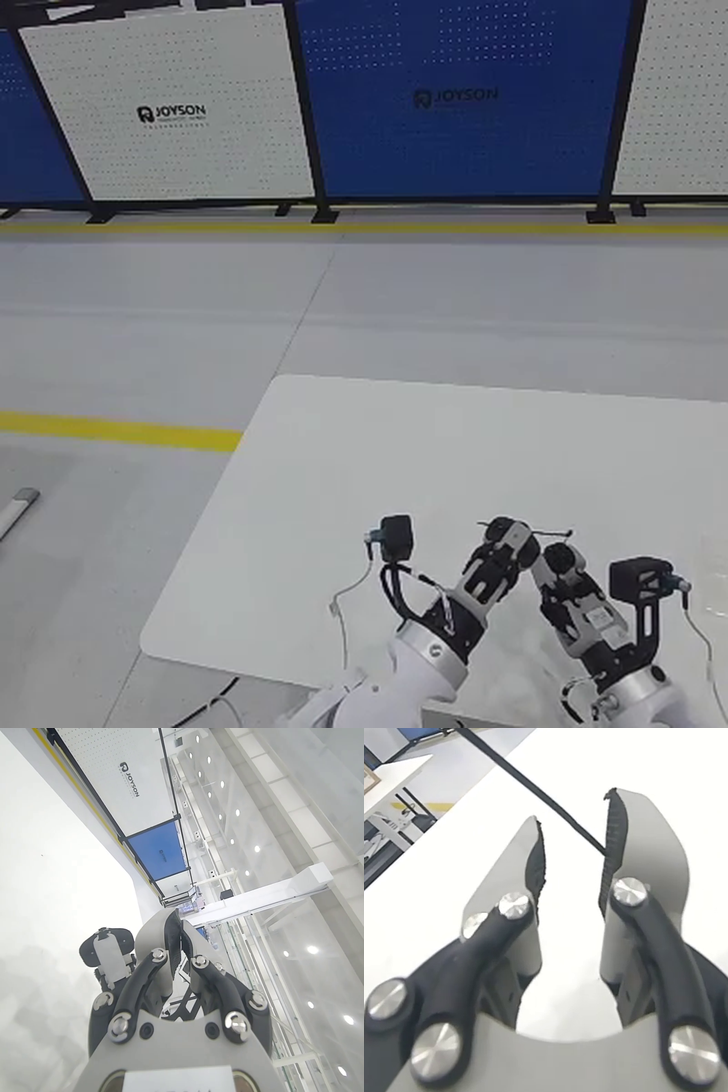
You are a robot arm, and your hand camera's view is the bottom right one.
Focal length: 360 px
| the spot at pixel x=662, y=977 or the spot at pixel x=675, y=764 farther away | The spot at pixel x=675, y=764. |
| real distance the spot at pixel x=662, y=977 to the spot at pixel x=626, y=974 | 1.4 cm. |
| the spot at pixel x=449, y=982 z distance from camera | 7.7 cm. |
| the spot at pixel x=441, y=897 vs the spot at pixel x=626, y=974 nearer | The spot at pixel x=626, y=974. |
| the spot at pixel x=489, y=1006 camera distance | 8.2 cm. |
